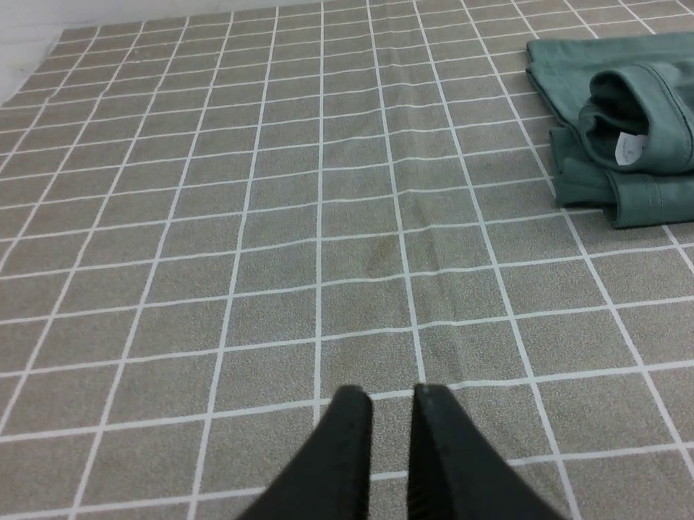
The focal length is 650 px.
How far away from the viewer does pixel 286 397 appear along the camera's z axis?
0.293 meters

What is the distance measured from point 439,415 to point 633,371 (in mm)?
212

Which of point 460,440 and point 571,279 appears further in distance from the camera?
point 571,279

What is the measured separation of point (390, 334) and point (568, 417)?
91 millimetres

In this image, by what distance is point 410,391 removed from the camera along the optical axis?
11.28 inches

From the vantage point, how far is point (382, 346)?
0.310 metres

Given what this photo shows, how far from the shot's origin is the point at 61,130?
539mm

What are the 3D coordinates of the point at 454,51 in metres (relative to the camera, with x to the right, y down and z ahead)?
(0.094, -0.183, 0.573)

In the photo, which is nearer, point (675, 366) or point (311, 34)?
point (675, 366)

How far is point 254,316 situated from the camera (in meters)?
0.338

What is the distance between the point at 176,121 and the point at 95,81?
0.136 m

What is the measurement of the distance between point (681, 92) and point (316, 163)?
0.231 meters

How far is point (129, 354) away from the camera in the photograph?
328 millimetres

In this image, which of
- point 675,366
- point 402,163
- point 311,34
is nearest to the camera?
point 675,366

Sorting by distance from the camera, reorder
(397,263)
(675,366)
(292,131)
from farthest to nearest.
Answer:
(292,131), (397,263), (675,366)

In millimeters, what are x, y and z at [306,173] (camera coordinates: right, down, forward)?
(-27, -58, 443)

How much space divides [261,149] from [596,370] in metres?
0.289

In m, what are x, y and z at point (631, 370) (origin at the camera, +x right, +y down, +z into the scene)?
(0.124, 0.049, 0.280)

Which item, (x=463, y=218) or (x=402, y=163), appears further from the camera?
(x=402, y=163)

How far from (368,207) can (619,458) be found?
210 mm

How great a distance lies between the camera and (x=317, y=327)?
0.326 meters

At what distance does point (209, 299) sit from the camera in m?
0.354

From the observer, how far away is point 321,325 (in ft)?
1.071
